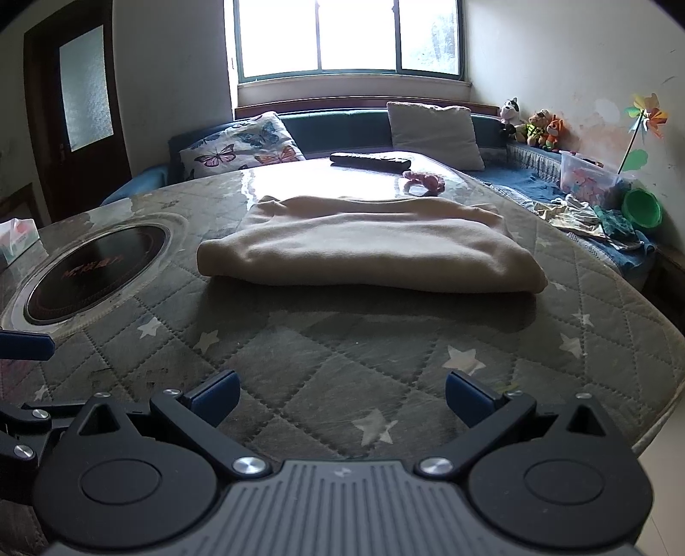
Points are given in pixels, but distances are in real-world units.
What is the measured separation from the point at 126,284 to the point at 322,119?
175.5 cm

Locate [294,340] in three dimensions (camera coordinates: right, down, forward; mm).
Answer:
(-31, 28, 197)

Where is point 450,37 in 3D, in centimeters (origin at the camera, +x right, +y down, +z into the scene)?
(100.0, -242.1, 209.8)

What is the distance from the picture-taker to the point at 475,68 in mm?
2121

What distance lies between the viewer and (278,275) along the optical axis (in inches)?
9.15

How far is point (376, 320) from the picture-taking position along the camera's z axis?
0.687 feet

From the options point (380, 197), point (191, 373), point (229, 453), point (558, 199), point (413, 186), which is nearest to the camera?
point (229, 453)

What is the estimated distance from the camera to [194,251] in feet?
1.015

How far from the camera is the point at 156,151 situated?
163.3 cm

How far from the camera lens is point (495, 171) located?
1731 millimetres

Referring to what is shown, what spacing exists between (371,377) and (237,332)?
0.095 m

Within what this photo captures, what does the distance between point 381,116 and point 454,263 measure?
6.145ft

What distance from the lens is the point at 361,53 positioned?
6.979 ft

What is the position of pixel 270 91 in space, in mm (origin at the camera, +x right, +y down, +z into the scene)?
(-574, -1620, 2077)

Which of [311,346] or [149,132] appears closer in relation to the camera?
[311,346]

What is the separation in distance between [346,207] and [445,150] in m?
1.758

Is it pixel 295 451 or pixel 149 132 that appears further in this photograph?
pixel 149 132

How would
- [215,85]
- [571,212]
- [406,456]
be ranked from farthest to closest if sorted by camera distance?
1. [215,85]
2. [571,212]
3. [406,456]

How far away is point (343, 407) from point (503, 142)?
236.6 centimetres

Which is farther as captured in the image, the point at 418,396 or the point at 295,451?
the point at 418,396

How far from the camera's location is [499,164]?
1883 mm

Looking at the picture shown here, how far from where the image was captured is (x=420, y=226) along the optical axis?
0.276m

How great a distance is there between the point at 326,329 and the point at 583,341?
7.26 inches
